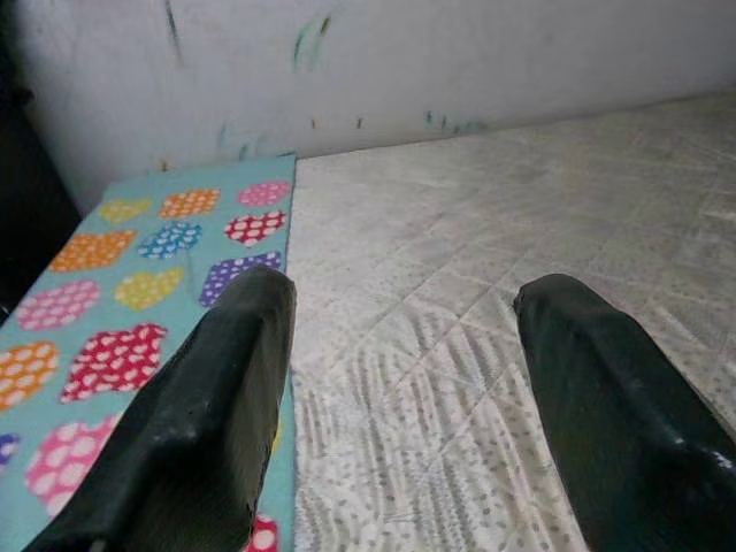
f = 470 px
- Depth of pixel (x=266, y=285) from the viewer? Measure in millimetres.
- 88 millimetres.
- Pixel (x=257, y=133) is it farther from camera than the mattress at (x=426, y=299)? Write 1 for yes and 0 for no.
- 1
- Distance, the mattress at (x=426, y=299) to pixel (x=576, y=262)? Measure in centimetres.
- 25.8 centimetres.
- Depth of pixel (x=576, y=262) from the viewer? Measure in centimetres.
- 74.9 centimetres.
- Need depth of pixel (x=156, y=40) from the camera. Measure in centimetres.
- 111.0 centimetres.
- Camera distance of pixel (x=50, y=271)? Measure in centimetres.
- 89.4 centimetres.
